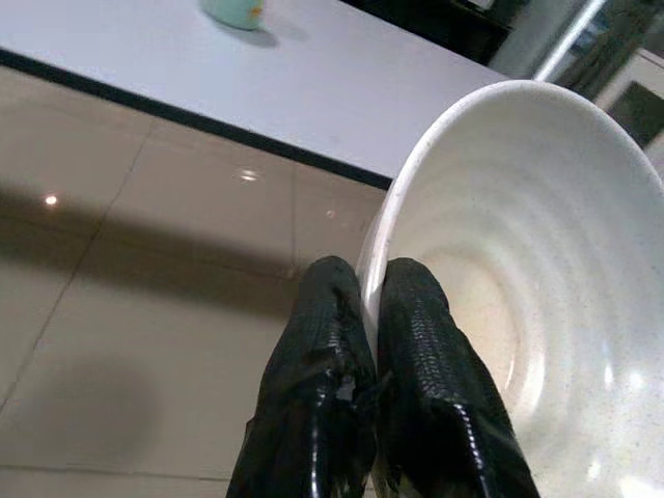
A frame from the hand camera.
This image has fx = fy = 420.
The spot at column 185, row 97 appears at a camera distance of fourteen inches.
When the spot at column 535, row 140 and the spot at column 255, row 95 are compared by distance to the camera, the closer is the spot at column 535, row 140.
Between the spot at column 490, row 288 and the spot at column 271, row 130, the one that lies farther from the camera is the spot at column 271, row 130.
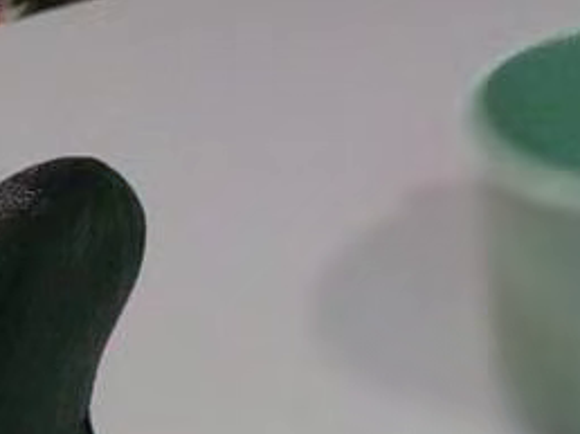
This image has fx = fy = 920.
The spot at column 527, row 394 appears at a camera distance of nine inches.
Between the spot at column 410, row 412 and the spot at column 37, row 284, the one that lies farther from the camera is the spot at column 410, row 412.
